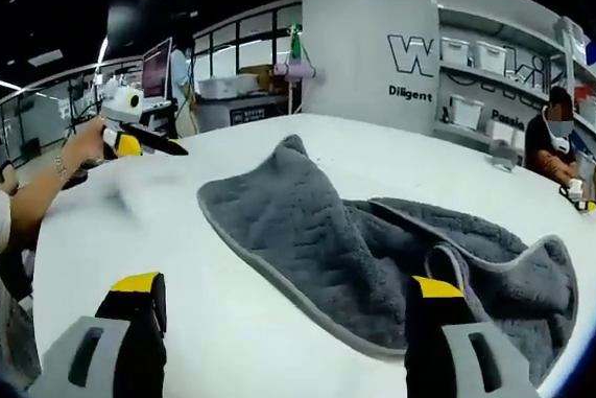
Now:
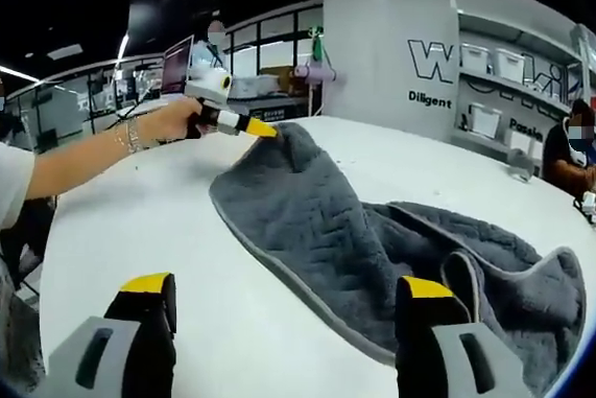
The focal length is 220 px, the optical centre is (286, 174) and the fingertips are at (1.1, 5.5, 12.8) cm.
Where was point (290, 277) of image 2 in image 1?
[274, 275]
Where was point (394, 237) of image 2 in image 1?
[376, 232]
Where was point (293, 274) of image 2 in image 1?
[277, 272]
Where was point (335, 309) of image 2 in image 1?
[319, 305]
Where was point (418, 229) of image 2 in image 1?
[400, 224]
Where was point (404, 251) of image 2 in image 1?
[386, 245]
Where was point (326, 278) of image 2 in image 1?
[309, 274]
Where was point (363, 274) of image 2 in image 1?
[345, 269]
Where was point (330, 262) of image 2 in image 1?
[313, 259]
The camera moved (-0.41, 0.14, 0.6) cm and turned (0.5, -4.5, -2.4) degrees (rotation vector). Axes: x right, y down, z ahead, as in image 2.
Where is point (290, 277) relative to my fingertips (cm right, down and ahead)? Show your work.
Same point in image 1: (274, 275)
Lens distortion: small
Corrected for the turn = (274, 275) rotated by (-0.5, 4.5, 2.4) degrees = (287, 277)
Shift in x = 287 - 290 = -3 px, too small to triangulate
Depth ≈ 19.1 cm
Right of the camera ≈ 0.4 cm
Down from the camera ≈ 9.7 cm
From the fingertips = (right, down, depth) - fingertips = (0.4, 9.7, 19.1) - (1.1, 5.5, 12.8) = (-0.7, 4.2, 6.3) cm
Between the fingers? no
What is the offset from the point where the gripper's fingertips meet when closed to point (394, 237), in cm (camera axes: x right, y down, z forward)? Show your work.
Same point in image 1: (376, 232)
Lens distortion: too large to triangulate
Depth ≈ 19.9 cm
Right of the camera ≈ 11.1 cm
Down from the camera ≈ 6.5 cm
From the fingertips = (right, down, depth) - fingertips = (11.1, 6.5, 19.9) - (1.1, 5.5, 12.8) = (10.0, 1.0, 7.1) cm
Between the fingers? no
